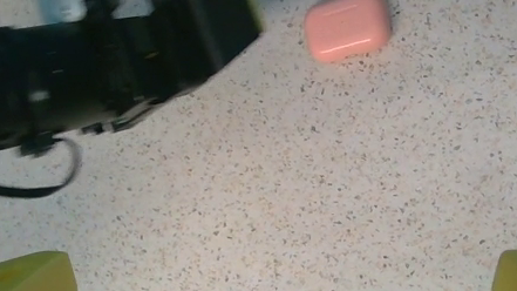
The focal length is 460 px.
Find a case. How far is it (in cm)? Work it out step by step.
Pixel: (347, 26)
Endpoints: (306, 37), (390, 14)
Size in the image = √((390 - 306)² + (37 - 14)²) = 87 px
Physical size ≈ 6.0 cm
Distance from the camera = focal length · physical size / size in the image = 460 · 6.0 / 87 = 31.7 cm
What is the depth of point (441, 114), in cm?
30.3
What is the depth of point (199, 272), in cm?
35.3
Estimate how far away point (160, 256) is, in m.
0.370
